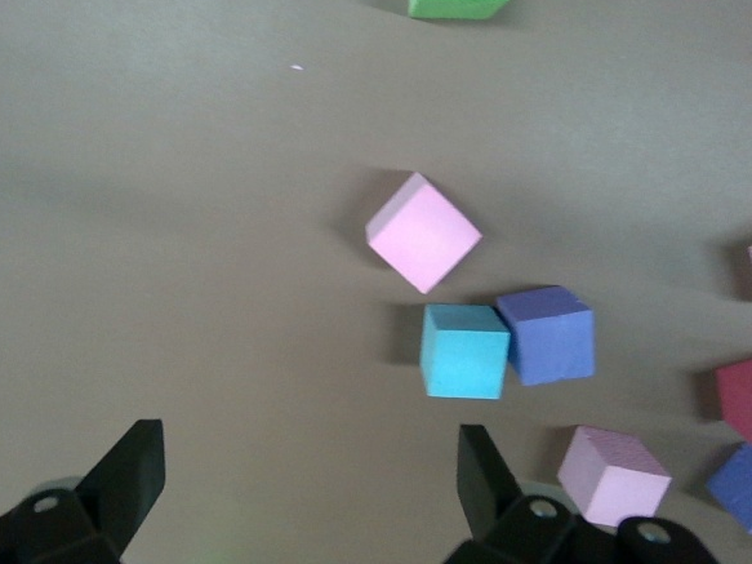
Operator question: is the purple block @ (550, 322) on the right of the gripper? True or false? true
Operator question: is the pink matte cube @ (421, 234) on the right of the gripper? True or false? true
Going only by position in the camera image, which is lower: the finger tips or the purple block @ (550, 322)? the finger tips
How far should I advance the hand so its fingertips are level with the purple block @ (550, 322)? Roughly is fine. 9 inches
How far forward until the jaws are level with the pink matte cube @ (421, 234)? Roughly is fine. 9 inches
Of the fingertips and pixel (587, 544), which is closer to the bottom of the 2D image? pixel (587, 544)
